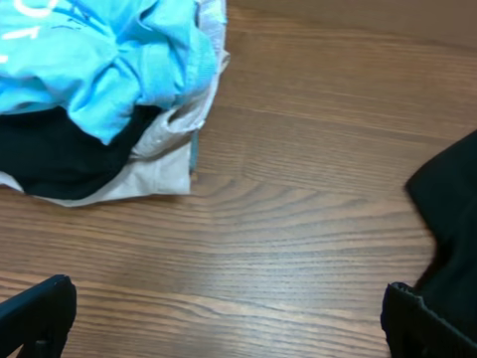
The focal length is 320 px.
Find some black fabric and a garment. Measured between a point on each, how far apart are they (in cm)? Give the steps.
Black fabric: pixel (33, 144), depth: about 25.0 cm
Garment: pixel (129, 51), depth: about 24.3 cm
Difference across the image: about 10.4 cm
Depth difference = 25.0 - 24.3 = 0.7 cm
Straight-line distance = sqrt(difference across the image^2 + depth difference^2) = sqrt(10.4^2 + 0.7^2) = 10.4 cm
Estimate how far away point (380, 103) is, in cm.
40.3
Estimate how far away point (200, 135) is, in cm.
36.2
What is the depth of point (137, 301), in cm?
29.3
